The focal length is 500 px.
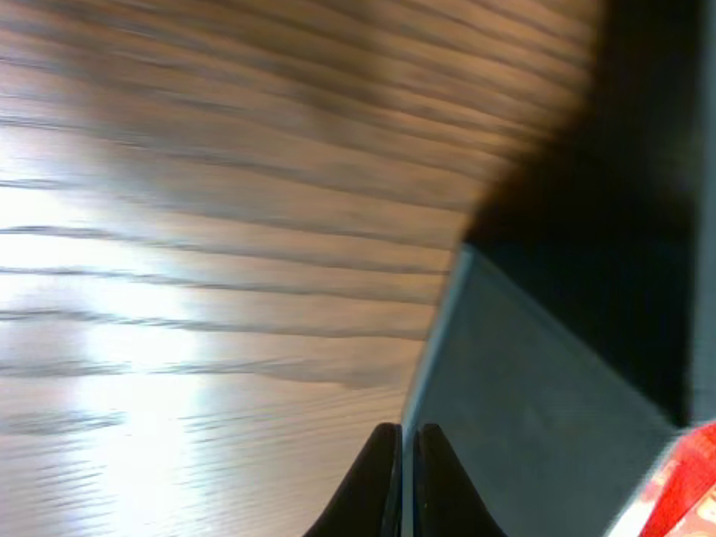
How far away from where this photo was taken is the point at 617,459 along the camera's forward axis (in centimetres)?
10.7

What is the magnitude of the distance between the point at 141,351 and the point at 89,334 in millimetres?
13

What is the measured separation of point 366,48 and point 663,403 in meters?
0.10

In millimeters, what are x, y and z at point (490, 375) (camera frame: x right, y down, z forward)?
(40, 32, 146)

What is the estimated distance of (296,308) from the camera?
0.14m

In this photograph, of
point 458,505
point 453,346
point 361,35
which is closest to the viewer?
point 458,505

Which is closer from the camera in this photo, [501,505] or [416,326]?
[501,505]

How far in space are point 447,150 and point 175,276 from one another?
3.06 inches

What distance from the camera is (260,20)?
0.10 m

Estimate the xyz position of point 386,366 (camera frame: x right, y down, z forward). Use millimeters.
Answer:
(10, 34, 173)

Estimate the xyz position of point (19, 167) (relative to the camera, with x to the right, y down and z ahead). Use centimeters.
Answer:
(-6.5, -1.9, 10.1)

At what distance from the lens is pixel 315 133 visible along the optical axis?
0.12 metres

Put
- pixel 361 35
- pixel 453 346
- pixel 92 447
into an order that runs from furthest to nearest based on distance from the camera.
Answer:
pixel 453 346
pixel 92 447
pixel 361 35

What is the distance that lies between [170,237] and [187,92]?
3.4cm

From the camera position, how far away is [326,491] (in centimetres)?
19.9

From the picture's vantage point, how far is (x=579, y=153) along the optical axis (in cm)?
15.5

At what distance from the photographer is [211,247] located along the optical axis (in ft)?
0.41

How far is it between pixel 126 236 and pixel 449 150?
8.3 cm

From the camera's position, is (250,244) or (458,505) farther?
(250,244)

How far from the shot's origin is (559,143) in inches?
5.90

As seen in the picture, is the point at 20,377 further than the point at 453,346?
No

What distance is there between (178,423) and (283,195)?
0.08 m

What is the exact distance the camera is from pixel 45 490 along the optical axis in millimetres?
145
